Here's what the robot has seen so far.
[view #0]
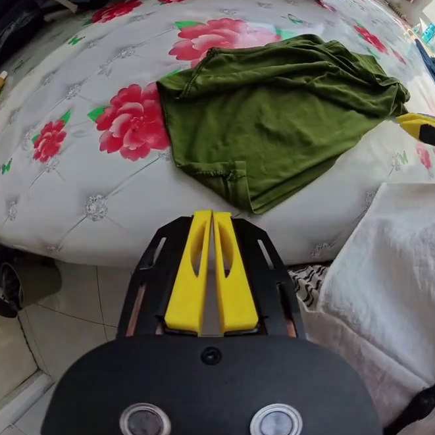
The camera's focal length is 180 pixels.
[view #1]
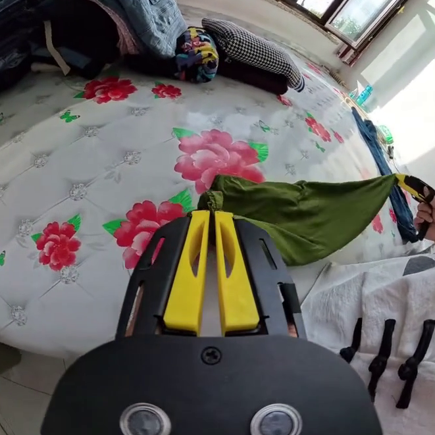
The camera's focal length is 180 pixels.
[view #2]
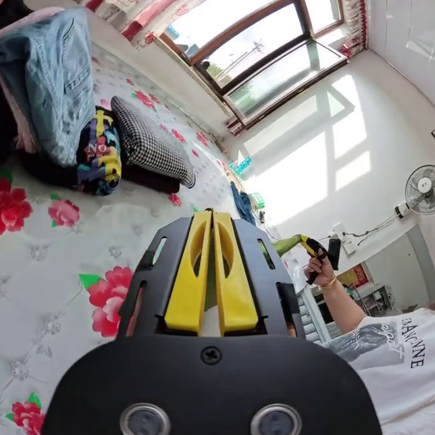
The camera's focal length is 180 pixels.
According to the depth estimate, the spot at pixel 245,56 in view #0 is 27 cm from the camera.
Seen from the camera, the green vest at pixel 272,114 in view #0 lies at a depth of 28 cm.
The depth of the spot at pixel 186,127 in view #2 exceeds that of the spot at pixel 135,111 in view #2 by 129 cm.
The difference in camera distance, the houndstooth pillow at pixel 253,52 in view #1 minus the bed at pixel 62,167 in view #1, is 24 cm.
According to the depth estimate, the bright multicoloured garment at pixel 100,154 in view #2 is 53 cm from the camera.
